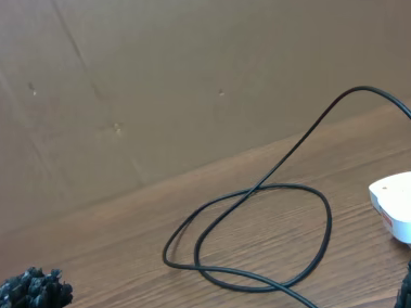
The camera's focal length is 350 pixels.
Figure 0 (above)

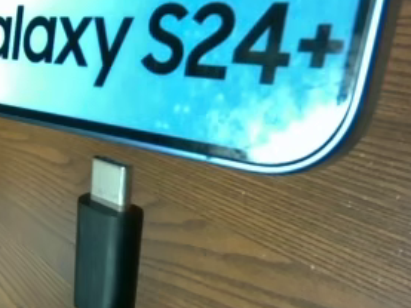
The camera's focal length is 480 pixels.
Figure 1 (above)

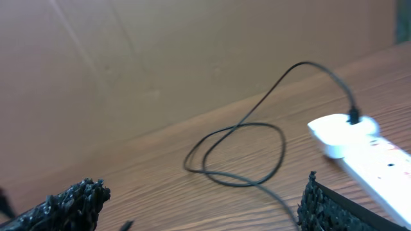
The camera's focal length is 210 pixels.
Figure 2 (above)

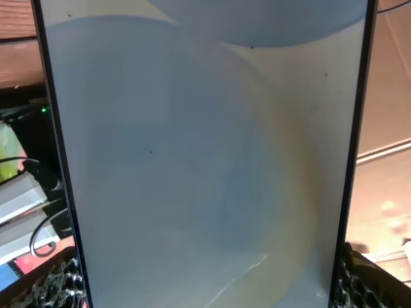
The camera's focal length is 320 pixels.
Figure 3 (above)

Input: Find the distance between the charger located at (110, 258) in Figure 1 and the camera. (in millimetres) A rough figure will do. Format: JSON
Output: {"answer_mm": 82}
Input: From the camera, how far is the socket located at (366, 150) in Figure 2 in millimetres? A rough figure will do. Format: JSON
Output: {"answer_mm": 270}
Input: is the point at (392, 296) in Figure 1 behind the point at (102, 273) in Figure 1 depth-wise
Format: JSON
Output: {"answer": true}
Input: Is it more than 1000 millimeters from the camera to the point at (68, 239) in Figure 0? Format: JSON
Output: {"answer": false}
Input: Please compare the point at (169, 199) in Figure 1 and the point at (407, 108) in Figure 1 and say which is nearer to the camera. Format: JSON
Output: {"answer": "point at (407, 108) in Figure 1"}
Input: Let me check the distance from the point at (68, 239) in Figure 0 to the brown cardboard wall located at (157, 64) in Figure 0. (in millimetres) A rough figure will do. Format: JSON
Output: {"answer_mm": 321}
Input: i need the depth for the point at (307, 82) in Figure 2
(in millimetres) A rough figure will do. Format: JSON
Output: {"answer_mm": 563}
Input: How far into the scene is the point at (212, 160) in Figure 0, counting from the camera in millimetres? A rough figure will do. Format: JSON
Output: {"answer_mm": 647}
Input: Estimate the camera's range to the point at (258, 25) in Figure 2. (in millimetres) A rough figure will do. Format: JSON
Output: {"answer_mm": 547}
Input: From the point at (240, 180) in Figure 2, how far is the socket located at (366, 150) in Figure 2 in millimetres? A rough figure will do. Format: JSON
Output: {"answer_mm": 183}
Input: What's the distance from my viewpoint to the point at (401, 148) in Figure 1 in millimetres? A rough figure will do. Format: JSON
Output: {"answer_mm": 262}
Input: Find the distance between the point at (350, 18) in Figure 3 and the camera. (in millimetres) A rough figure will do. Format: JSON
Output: {"answer_mm": 68}
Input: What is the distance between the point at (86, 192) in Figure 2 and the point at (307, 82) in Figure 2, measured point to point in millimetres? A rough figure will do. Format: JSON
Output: {"answer_mm": 595}
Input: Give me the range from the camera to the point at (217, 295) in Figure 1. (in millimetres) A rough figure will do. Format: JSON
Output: {"answer_mm": 332}
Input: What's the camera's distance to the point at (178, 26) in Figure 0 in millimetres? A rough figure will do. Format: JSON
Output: {"answer_mm": 565}
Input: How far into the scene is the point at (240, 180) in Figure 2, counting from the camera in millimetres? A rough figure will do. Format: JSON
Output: {"answer_mm": 349}
